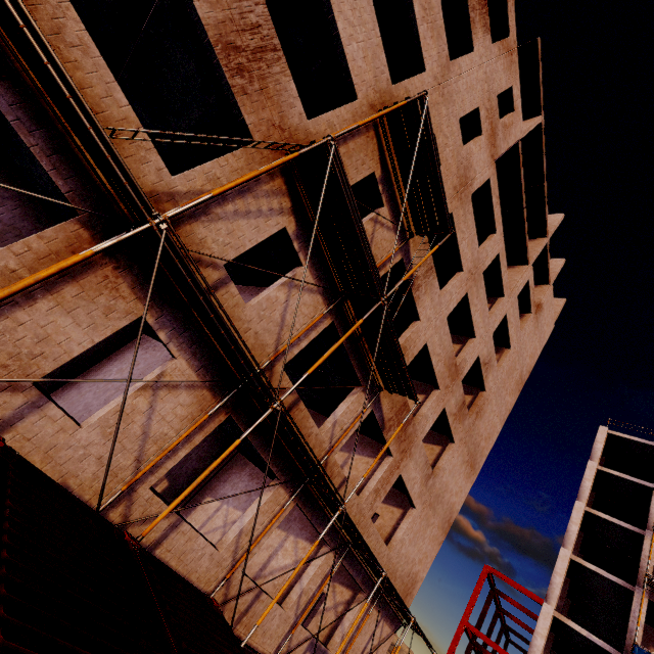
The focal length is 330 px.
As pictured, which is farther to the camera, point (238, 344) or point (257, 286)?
point (257, 286)

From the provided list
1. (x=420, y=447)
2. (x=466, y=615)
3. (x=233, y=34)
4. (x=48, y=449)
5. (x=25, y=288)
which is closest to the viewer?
(x=25, y=288)

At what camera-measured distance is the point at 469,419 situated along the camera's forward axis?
18.0 metres

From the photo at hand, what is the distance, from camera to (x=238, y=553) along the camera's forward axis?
28.7 feet

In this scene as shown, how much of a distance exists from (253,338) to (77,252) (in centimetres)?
390

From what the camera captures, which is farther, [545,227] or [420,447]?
[545,227]

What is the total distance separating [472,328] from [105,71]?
16.7m

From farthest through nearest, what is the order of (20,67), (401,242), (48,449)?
(401,242) > (48,449) > (20,67)

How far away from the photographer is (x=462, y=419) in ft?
57.1

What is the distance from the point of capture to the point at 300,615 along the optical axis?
10.8 metres

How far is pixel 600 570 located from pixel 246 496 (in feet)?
82.2

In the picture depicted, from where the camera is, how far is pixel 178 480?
15.6m

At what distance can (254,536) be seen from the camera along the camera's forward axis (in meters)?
9.05

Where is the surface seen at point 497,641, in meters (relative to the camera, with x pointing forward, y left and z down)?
(29.61, -15.41, 28.45)

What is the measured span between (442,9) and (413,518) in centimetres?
2221

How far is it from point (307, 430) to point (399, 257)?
22.3 feet

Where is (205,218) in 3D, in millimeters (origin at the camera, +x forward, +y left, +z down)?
(7035, 2605, -2341)

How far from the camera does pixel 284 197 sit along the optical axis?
27.2ft

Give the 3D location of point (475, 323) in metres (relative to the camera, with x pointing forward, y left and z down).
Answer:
(16.97, -7.72, -0.19)

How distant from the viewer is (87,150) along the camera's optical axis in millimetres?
5141

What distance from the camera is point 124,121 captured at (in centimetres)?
585

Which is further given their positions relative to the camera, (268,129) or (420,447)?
(420,447)

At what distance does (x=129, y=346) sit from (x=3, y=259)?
868cm
